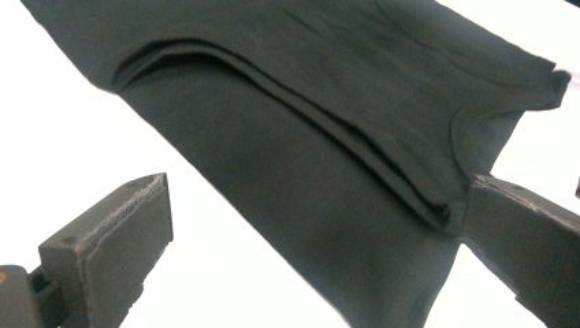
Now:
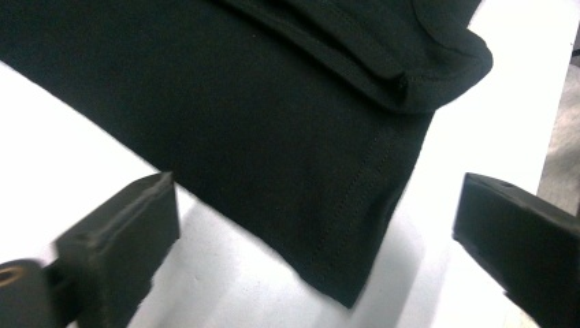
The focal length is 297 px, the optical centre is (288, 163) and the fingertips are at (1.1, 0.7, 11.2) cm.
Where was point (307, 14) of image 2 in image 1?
[378, 145]
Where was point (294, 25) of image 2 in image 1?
[367, 149]
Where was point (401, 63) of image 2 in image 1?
[442, 191]
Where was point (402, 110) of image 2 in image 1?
[444, 230]
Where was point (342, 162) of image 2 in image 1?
[397, 260]
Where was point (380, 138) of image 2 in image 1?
[425, 247]
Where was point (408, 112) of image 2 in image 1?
[447, 232]
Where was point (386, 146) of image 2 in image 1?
[429, 254]
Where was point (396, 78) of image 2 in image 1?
[441, 206]
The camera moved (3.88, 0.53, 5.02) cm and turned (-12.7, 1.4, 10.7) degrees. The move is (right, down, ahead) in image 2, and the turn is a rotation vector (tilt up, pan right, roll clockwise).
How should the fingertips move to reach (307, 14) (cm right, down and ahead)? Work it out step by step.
Same point in image 1: (378, 145)
Lens distortion: small
Without the rotation = (378, 145) rotated by (12.7, -1.4, -10.7) degrees = (363, 61)
Disparity in x = 363 - 307 = 56 px
Pixels from centre = 363 - 288 = 75 px
Depth = (focal length × move right - pixels from centre × move ahead) / disparity = (297 × 3.88 - 75 × 5.02) / 56 = (1152.36 - 376.5) / 56 = 775.86 / 56 = 13.9 cm
Right of the camera = (x - centre x) × depth / focal length = (307 - 288) × 13.9 / 297 = 0.9 cm
Down from the camera = (y - centre y) × depth / focal length = (14 - 163) × 13.9 / 297 = -7.0 cm
Offset = (right, down, depth) - fingertips = (0.9, -7.0, 13.9) - (1.1, 0.7, 11.2) = (-0.2, -7.7, 2.7) cm
Between the fingers? no
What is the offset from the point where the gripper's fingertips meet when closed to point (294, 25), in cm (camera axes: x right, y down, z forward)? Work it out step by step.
Same point in image 1: (367, 149)
Lens distortion: small
Without the rotation = (367, 149) rotated by (12.7, -1.4, -10.7) degrees = (352, 67)
Disparity in x = 352 - 294 = 58 px
Pixels from centre = 352 - 288 = 64 px
Depth = (focal length × move right - pixels from centre × move ahead) / disparity = (297 × 3.88 - 64 × 5.02) / 58 = (1152.36 - 321.28) / 58 = 831.08 / 58 = 14.3 cm
Right of the camera = (x - centre x) × depth / focal length = (294 - 288) × 14.3 / 297 = 0.3 cm
Down from the camera = (y - centre y) × depth / focal length = (25 - 163) × 14.3 / 297 = -6.6 cm
Offset = (right, down, depth) - fingertips = (0.3, -6.6, 14.3) - (1.1, 0.7, 11.2) = (-0.8, -7.3, 3.1) cm
Between the fingers? no
